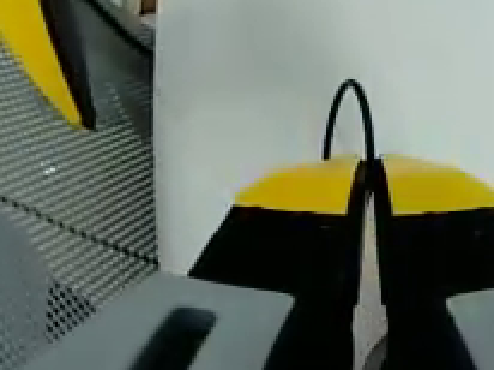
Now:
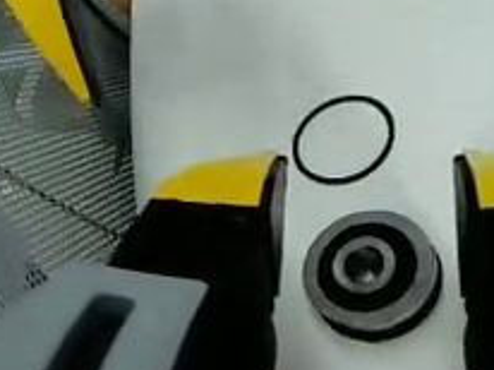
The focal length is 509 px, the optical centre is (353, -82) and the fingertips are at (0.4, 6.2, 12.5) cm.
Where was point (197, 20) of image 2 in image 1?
[223, 17]
